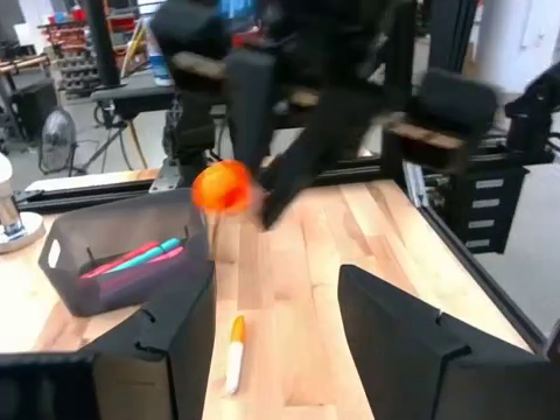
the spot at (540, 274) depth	1.68 meters
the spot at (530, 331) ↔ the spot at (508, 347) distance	0.38 meters
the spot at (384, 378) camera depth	0.08 meters
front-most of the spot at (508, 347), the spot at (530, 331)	the spot at (508, 347)
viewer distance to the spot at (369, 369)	0.09 meters
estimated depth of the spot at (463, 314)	0.41 meters
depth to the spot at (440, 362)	0.06 meters
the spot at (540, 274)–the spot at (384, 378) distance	1.94 meters
